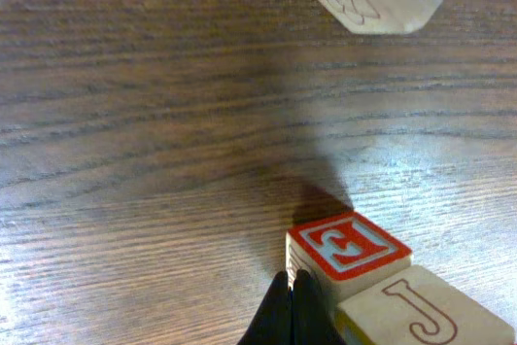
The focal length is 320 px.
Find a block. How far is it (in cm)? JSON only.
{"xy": [412, 314], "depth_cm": 7.8}
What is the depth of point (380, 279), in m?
0.090
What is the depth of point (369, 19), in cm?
7.4
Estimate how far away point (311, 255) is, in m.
0.096
